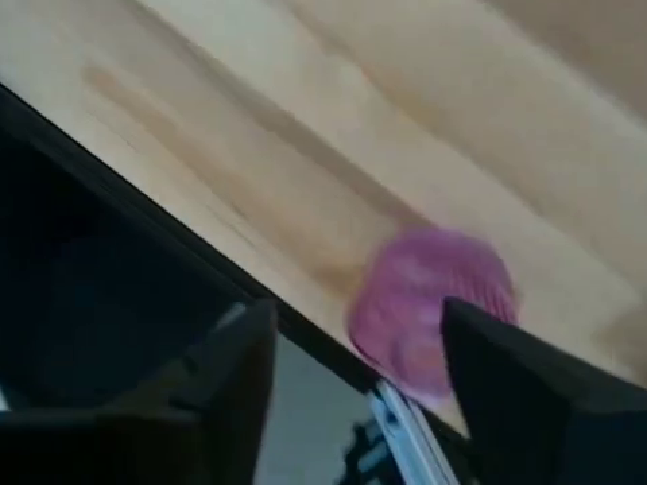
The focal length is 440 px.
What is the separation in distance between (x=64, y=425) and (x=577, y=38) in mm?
211

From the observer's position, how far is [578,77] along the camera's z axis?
0.593 ft

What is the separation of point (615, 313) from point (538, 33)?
137 millimetres

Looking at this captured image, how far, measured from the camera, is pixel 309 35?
206mm

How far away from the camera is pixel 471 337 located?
0.284 ft

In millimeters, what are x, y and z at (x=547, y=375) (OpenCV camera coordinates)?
(34, 20, 66)

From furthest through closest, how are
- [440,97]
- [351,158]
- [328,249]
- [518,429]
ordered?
1. [328,249]
2. [351,158]
3. [440,97]
4. [518,429]

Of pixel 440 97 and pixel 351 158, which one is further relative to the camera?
pixel 351 158

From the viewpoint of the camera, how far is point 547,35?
0.585ft

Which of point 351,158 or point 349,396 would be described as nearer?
point 351,158

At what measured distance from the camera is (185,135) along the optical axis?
0.809 ft

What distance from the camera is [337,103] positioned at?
0.214m

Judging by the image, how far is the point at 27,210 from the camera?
30.7 cm

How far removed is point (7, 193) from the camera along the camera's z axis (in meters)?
0.307

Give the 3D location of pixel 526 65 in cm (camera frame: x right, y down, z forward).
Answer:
(8.5, -7.5, 18.5)

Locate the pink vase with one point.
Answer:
(434, 328)

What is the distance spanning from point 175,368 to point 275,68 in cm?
18.3

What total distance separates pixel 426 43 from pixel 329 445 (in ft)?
0.849
